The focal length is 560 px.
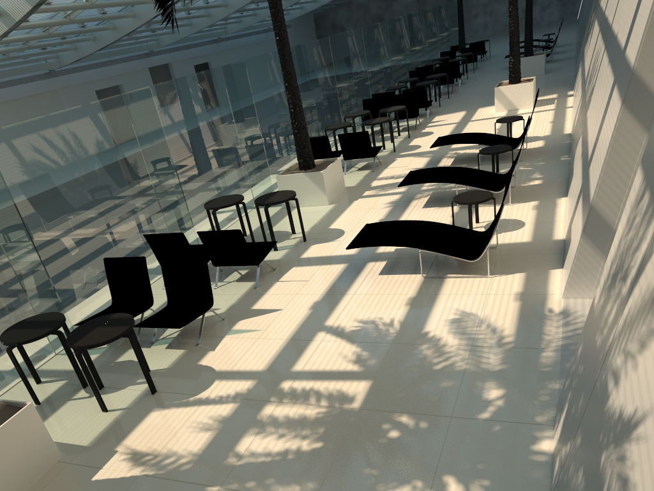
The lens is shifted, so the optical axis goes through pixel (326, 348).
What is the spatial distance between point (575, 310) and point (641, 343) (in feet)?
11.9

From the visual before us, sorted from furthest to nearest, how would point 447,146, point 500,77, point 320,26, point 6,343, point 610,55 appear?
point 320,26 > point 500,77 > point 447,146 > point 610,55 > point 6,343

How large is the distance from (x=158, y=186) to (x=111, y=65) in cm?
1844

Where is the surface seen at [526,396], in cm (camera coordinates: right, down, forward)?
(170, 40, 475)

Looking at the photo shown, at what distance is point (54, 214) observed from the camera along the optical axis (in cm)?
704

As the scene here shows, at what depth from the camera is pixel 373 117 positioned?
16.2m

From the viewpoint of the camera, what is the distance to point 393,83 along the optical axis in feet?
65.1

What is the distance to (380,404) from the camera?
16.5 feet

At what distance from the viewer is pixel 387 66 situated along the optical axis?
63.1 feet

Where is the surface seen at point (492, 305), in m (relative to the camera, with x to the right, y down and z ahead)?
(1.85, -0.49, 6.20)

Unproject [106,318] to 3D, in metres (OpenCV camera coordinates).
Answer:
(-2.32, -0.32, 5.86)

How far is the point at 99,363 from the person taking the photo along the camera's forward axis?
672 centimetres

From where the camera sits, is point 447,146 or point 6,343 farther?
point 447,146

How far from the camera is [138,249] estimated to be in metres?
8.43

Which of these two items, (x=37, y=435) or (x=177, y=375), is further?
(x=177, y=375)

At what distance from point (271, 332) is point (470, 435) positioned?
2.95 m

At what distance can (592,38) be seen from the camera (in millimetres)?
12596

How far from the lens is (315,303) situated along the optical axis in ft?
23.2

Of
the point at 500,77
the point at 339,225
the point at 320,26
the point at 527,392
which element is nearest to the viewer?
the point at 527,392

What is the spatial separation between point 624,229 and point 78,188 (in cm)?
660

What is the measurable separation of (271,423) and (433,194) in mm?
6594

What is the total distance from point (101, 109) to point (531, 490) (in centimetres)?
729

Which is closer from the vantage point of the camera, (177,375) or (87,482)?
(87,482)
